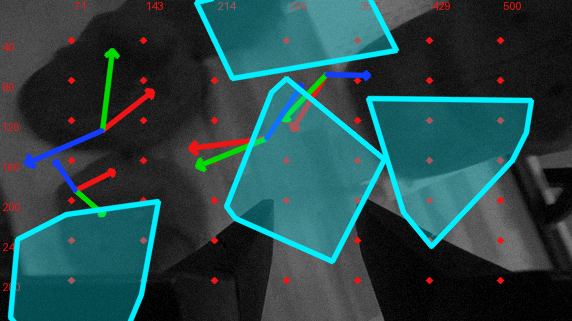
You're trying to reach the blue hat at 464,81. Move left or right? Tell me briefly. Right!
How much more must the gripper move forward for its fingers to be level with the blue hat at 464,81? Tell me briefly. Roughly 16.0 cm.
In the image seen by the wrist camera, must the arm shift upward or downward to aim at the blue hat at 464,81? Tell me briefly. Up, in the image.
